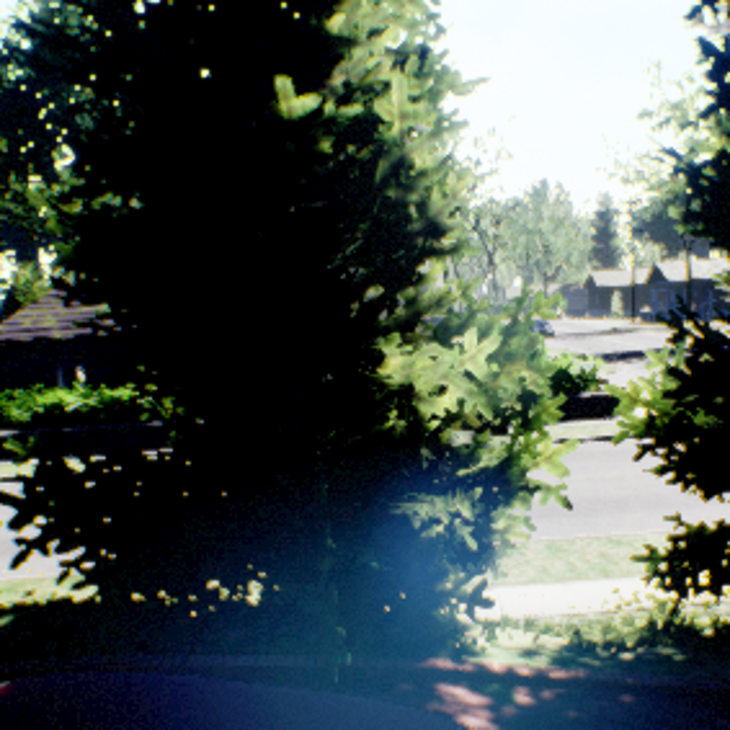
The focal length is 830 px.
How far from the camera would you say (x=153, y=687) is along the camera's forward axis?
289 centimetres

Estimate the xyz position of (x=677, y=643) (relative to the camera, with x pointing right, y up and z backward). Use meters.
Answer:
(3.18, -2.82, -7.80)

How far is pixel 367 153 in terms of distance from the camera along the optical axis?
21.0ft

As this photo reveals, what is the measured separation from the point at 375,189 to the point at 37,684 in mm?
4367

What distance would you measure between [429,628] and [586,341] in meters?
60.1

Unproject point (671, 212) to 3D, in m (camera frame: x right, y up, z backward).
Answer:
(3.09, 1.51, -8.05)

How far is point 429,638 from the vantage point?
680 cm

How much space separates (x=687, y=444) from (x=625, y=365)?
3534cm

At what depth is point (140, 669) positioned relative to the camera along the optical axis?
6.47 meters

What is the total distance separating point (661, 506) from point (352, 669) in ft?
30.7

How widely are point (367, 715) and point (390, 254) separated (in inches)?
203

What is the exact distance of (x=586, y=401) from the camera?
80.2ft

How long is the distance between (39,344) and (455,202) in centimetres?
2450

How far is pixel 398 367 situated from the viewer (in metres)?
6.31

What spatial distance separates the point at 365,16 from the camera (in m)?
6.91

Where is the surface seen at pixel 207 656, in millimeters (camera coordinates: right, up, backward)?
(-1215, -2335, -6629)

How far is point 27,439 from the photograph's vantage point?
26.0m

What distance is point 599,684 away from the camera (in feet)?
20.8
